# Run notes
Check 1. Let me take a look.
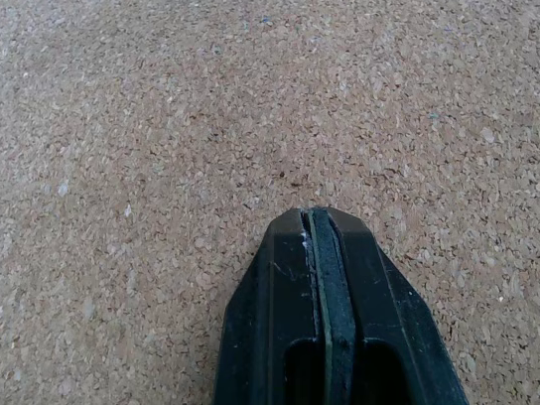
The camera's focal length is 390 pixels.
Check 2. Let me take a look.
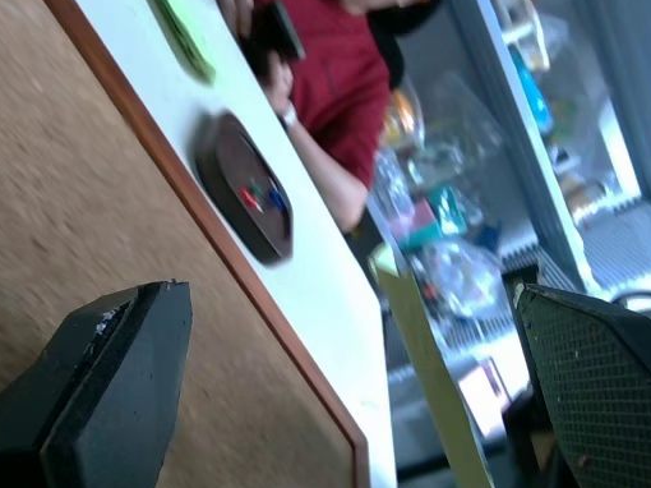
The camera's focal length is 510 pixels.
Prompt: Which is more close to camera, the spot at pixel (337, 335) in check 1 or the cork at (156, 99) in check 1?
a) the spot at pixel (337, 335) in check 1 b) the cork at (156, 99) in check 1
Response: a

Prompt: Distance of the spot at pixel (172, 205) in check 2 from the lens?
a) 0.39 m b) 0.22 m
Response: b

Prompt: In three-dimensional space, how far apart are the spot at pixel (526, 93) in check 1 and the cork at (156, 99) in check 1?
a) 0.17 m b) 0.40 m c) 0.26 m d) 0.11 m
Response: d

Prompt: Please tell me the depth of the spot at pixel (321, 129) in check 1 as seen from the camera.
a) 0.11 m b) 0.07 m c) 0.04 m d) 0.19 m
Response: a

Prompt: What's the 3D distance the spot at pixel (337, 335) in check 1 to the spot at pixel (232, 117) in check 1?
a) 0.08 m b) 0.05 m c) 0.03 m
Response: a

